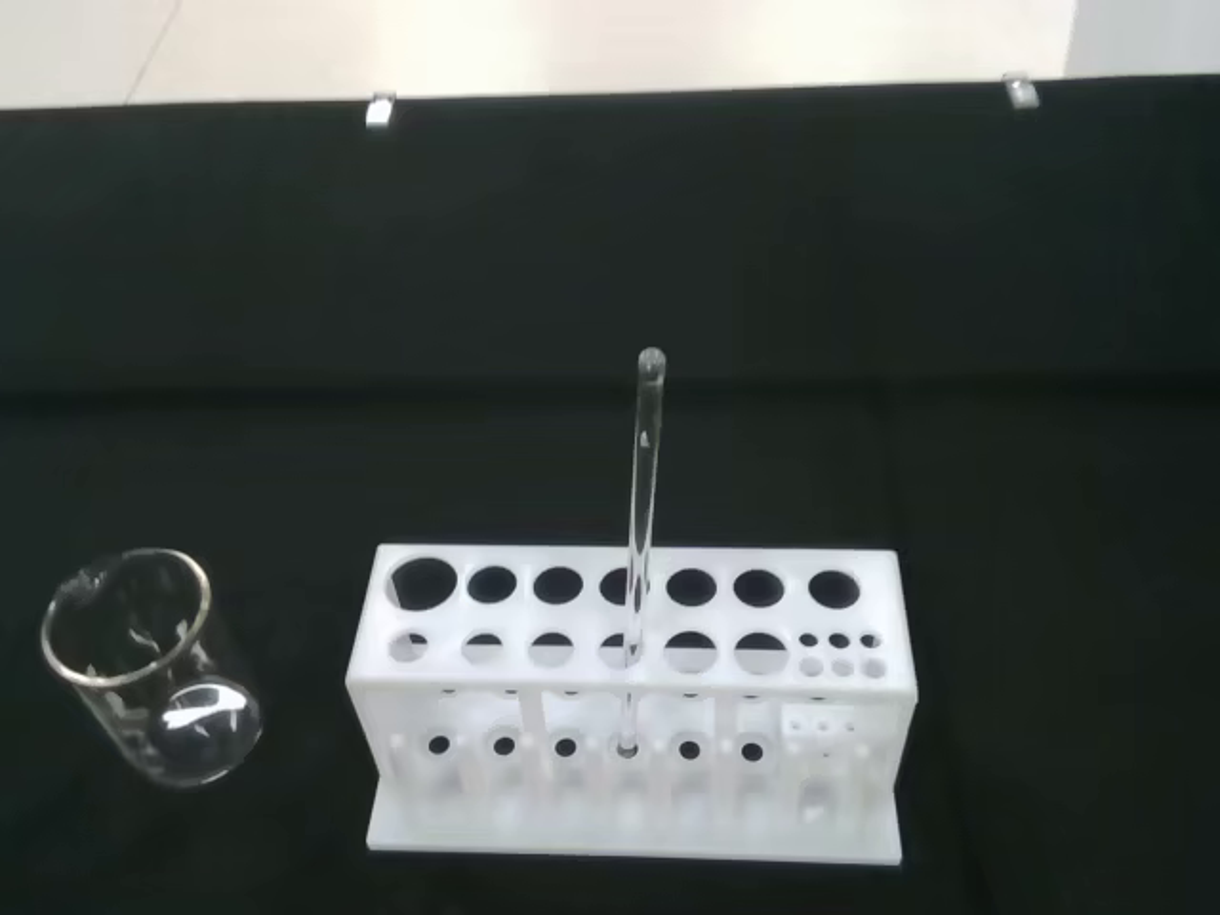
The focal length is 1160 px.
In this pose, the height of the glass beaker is 9.5 cm.
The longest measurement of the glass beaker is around 11.2 cm.
